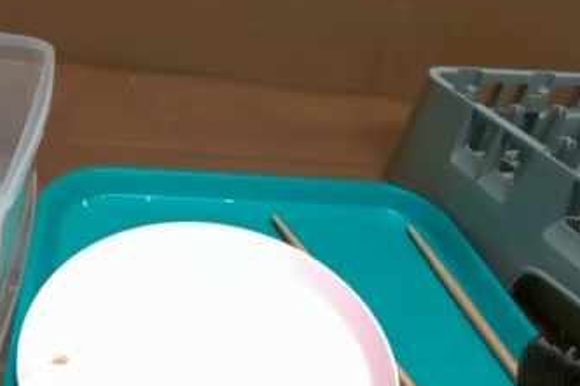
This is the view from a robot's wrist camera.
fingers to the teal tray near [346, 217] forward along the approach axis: 12 inches
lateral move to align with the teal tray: right 3 inches
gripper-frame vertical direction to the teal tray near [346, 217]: down
